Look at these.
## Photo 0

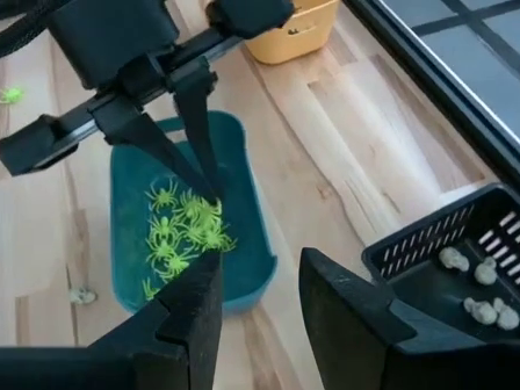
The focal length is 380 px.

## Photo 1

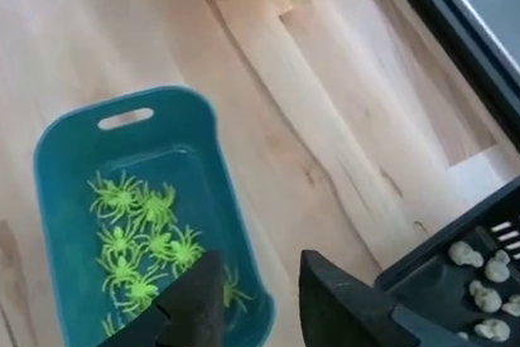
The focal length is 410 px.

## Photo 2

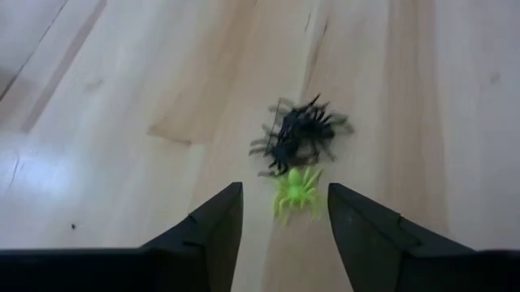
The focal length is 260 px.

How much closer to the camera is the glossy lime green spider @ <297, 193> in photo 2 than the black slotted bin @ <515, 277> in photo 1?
12.6 cm
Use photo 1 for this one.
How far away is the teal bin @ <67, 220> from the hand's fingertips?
17.0 cm
